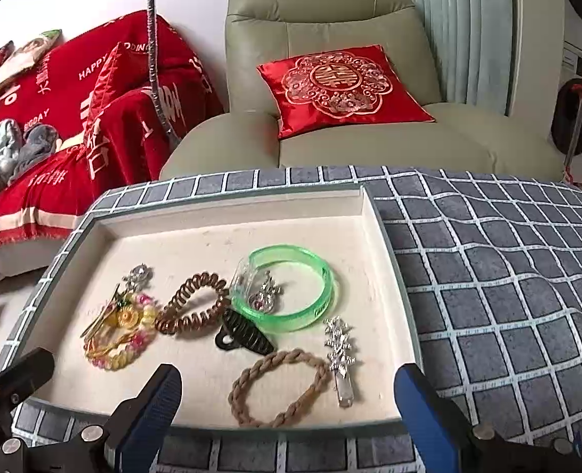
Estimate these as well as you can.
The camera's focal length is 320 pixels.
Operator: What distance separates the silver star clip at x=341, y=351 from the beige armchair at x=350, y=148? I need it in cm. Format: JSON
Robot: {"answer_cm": 54.0}
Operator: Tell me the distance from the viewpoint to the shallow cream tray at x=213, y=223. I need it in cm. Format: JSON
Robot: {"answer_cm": 30.8}
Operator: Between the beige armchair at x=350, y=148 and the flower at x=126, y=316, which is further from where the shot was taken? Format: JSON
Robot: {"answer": "beige armchair"}
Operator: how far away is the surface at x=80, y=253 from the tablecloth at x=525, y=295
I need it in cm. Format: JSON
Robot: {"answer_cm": 41.8}
